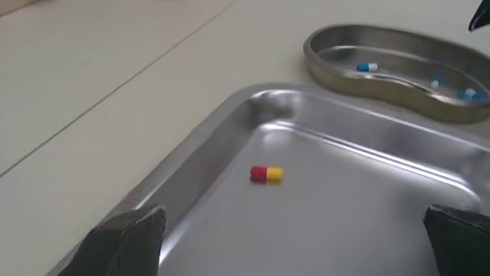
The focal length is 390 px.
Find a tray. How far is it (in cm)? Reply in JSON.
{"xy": [410, 58], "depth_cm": 37.8}
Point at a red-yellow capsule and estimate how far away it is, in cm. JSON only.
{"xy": [264, 175], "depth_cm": 24.6}
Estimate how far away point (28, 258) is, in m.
0.20
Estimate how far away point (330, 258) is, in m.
0.21
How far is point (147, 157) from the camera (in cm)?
26.1
